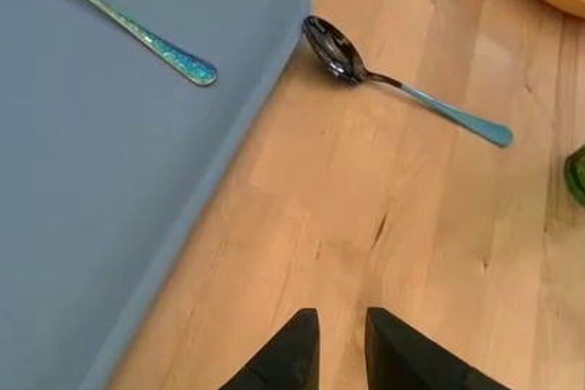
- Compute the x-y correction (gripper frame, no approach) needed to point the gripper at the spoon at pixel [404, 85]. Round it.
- 0.08m right, 0.05m up
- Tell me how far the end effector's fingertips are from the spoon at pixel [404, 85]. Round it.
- 0.32m
